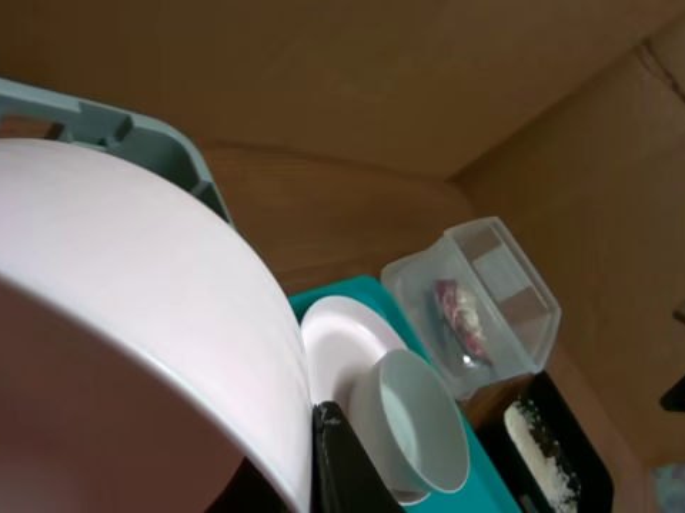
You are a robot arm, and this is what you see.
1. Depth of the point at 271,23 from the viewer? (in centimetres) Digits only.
36.1
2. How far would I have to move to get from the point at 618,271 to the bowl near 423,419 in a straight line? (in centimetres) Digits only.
85.7
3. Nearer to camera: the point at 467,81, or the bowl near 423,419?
bowl near 423,419
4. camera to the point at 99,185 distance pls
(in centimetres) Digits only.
7.5
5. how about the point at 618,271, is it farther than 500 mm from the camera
Yes.
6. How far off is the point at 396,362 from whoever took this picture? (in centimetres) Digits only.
42.2
